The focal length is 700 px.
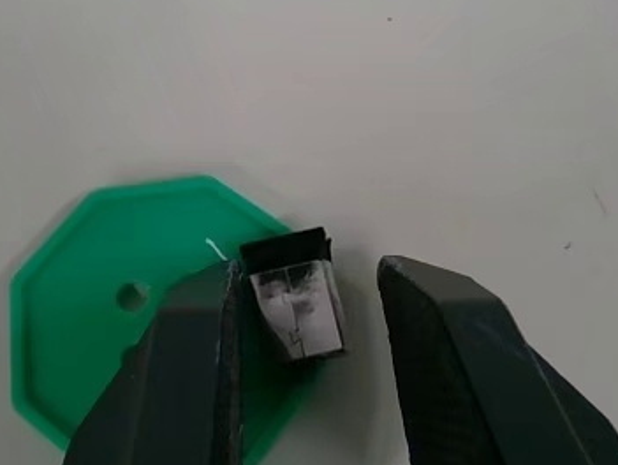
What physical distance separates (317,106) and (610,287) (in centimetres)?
5.8

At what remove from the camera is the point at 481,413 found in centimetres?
6.7

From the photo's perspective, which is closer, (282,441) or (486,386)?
(486,386)

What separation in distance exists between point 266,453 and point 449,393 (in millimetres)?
37

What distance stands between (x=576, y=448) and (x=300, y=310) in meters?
0.045

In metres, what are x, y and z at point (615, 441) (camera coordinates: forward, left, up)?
(0.068, -0.029, -0.020)

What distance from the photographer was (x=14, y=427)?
9.6 cm

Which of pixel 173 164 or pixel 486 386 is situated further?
pixel 173 164

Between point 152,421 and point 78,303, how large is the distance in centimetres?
4.3

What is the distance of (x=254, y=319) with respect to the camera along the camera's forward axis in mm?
105

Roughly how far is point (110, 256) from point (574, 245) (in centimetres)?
7.7

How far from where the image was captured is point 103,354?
0.100 m

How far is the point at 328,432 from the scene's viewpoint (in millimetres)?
102

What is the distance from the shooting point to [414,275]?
0.089 m

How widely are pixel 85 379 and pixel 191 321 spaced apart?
0.102ft

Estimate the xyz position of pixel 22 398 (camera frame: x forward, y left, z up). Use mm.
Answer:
(96, 41, -24)

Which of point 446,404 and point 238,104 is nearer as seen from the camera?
point 446,404

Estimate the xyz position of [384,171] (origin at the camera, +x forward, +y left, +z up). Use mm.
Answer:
(121, -13, 11)

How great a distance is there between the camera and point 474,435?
6.8cm

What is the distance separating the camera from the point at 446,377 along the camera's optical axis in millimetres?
75

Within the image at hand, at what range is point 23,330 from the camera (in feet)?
0.328
